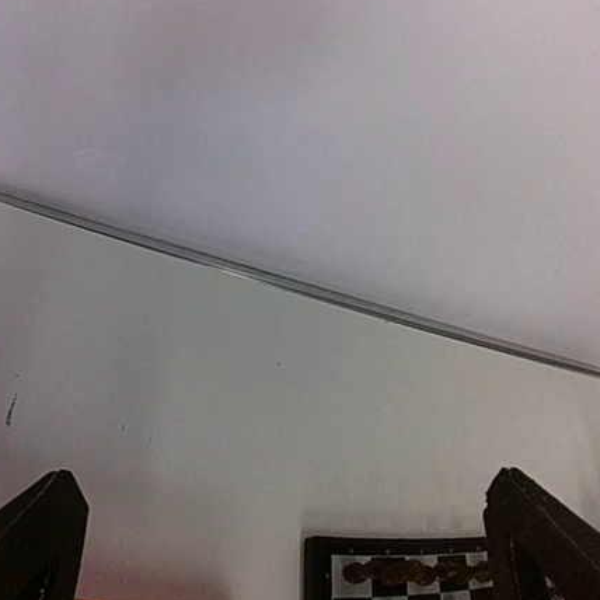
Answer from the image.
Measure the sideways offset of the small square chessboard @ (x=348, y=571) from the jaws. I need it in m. 0.05 meters to the right
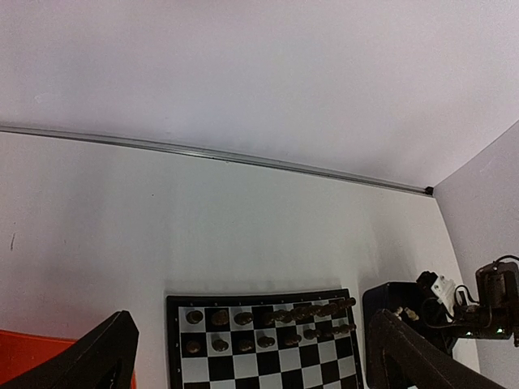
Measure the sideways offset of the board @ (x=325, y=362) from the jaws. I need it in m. 0.10 meters to the right
